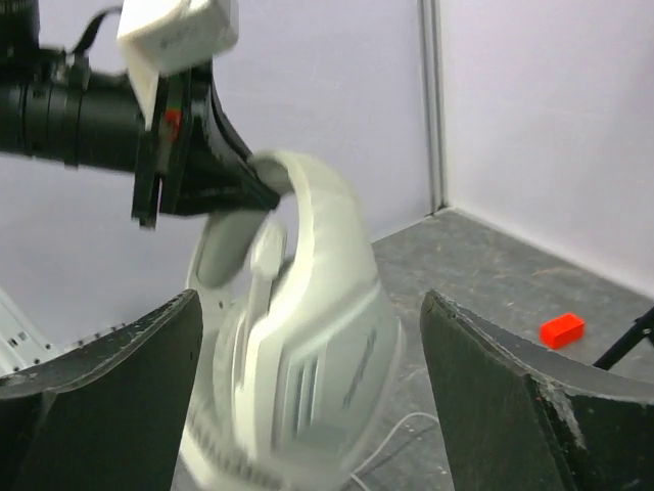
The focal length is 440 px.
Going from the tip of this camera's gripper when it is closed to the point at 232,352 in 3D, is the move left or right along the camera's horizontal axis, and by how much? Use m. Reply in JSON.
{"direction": "left", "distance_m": 0.040}

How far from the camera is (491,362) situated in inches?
3.55

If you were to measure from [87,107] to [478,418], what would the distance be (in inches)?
9.29

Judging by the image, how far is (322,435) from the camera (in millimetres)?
204

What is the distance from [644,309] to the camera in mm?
623

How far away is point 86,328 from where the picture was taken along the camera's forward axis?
784 millimetres

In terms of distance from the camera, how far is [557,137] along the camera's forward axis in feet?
2.35

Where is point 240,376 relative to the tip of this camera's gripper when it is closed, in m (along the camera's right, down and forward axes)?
(-0.034, 0.043, 0.051)

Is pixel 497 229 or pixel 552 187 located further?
pixel 497 229

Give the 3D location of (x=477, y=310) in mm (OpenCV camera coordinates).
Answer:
(231, 99, 681)

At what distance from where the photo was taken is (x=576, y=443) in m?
0.06

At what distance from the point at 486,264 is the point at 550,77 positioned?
31.4 cm

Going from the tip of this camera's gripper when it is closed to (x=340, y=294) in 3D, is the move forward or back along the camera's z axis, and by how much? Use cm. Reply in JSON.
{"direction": "forward", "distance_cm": 5.7}

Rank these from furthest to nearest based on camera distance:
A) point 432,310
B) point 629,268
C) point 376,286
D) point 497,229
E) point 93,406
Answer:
point 497,229
point 629,268
point 376,286
point 432,310
point 93,406

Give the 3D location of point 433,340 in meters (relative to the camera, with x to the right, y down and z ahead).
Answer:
(0.032, 0.028, 0.133)

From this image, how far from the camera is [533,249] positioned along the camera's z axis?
793 millimetres

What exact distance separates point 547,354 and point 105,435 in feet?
0.29

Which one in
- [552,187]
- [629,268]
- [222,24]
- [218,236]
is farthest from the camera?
[552,187]

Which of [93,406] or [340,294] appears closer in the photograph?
[93,406]

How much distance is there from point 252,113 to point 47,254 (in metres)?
0.42

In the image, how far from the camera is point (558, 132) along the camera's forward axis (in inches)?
28.03

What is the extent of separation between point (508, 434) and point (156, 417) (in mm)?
77

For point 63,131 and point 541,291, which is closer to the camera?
point 63,131

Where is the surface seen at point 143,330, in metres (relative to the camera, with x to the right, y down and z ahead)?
(-0.043, 0.020, 0.103)

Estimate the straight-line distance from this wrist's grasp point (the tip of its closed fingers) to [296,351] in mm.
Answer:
52

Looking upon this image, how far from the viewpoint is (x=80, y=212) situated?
27.81 inches

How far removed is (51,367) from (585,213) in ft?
2.61
